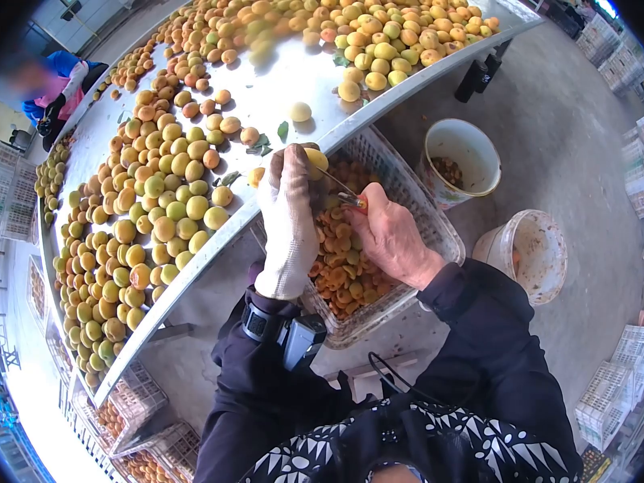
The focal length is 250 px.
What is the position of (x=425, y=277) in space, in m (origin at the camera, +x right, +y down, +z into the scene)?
(0.123, 0.041, 0.273)

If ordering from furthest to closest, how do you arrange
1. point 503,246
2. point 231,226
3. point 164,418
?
point 164,418
point 503,246
point 231,226

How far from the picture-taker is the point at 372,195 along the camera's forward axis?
10.71 inches

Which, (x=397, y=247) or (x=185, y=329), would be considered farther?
(x=185, y=329)

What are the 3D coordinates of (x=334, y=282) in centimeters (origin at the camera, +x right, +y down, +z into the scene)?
(3.3, 10.8, 65.7)

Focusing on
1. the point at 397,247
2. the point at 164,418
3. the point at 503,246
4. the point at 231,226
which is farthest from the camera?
the point at 164,418

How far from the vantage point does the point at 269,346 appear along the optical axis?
0.856ft

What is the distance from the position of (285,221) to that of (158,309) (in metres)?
0.29

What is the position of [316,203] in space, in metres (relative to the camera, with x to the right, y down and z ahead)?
(-0.006, -0.040, 0.263)

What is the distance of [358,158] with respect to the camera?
0.69 metres

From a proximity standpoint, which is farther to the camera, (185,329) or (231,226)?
(185,329)

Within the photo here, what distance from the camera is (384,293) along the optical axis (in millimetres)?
667

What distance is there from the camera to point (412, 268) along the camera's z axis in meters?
0.28

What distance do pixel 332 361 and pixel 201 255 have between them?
569 millimetres

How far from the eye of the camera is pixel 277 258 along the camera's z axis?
0.784 ft

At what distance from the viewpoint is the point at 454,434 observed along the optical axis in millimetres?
174

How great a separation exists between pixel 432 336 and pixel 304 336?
63.4cm

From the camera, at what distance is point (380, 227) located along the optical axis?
0.870 ft

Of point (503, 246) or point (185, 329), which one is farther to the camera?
point (185, 329)

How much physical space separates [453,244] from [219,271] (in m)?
0.68

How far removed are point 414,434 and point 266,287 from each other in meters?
0.20

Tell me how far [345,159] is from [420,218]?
0.31m

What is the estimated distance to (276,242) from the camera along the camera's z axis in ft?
0.78
